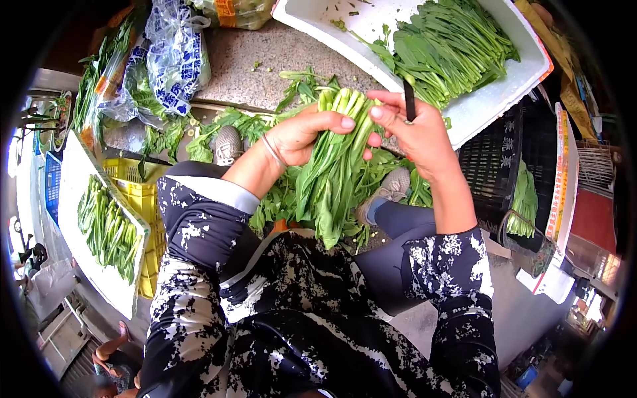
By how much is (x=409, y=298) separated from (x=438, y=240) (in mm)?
136

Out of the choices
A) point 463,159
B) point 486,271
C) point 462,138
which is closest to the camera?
point 486,271

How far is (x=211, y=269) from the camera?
0.232 meters

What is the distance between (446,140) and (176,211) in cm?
36.1

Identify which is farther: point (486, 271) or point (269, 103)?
point (269, 103)

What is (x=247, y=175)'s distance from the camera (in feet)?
0.777

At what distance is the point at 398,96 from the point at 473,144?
0.534 metres

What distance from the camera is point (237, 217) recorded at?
0.240m

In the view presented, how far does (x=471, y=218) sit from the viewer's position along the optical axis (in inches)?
8.04

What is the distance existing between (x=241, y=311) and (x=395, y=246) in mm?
328

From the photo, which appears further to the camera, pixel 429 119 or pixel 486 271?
pixel 486 271

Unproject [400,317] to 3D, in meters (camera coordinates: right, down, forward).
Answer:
(0.471, 0.642, 1.007)

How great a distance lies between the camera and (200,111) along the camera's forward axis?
0.614 m

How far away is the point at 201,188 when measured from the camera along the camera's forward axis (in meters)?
0.232

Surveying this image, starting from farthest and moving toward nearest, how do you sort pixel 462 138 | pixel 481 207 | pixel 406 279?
pixel 481 207
pixel 462 138
pixel 406 279

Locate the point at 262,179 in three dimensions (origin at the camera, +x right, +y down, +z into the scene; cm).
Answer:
(-7.3, -3.7, 25.1)

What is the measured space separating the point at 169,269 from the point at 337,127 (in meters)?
0.258

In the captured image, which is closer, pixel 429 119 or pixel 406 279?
pixel 429 119

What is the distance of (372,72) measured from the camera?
36.6cm

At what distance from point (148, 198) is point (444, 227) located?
0.636m

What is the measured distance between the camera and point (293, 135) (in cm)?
22.1

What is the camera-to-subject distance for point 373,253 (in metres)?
0.426

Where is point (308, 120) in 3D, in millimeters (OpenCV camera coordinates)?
(-12, -94, 205)
